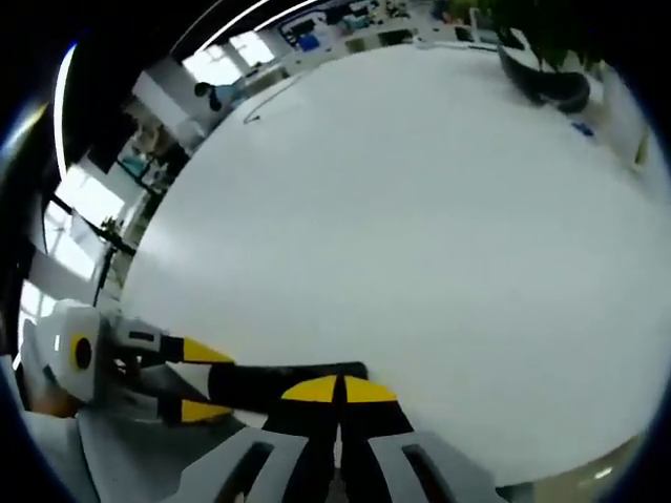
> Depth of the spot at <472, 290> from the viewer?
12.6 centimeters
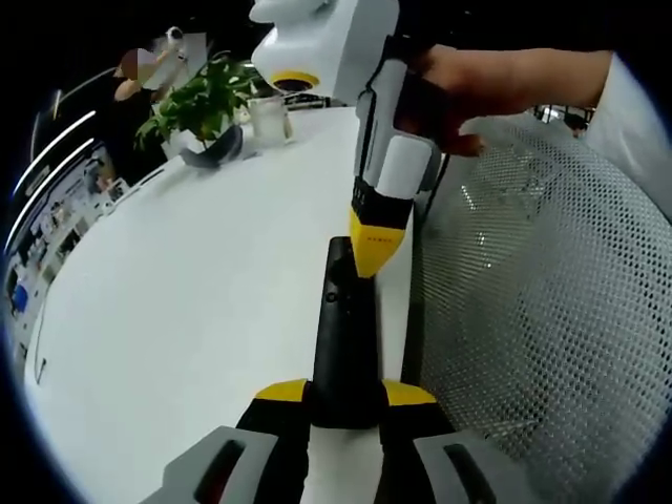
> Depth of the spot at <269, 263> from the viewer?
20.1 centimeters
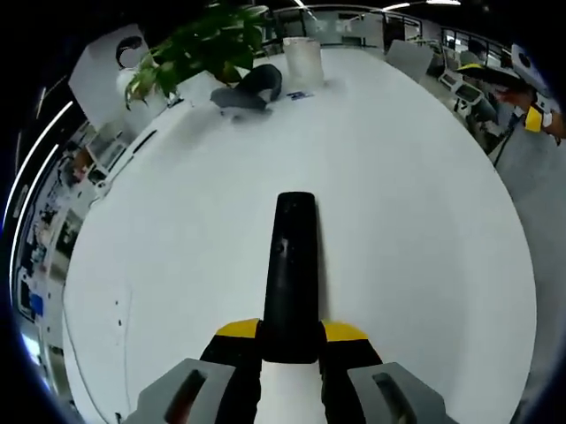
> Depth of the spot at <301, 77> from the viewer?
33.2 centimeters
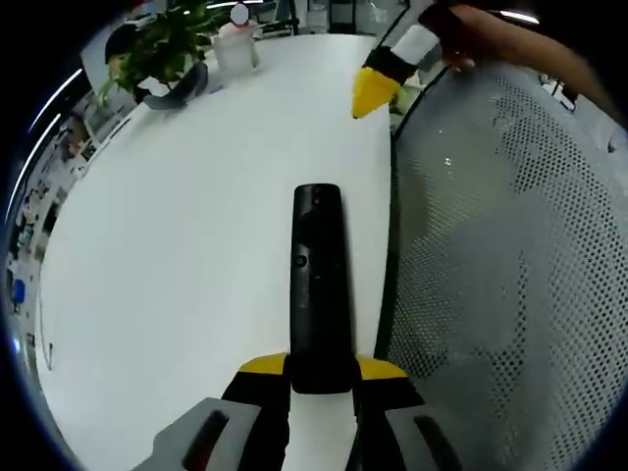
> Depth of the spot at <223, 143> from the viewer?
22.0 centimeters
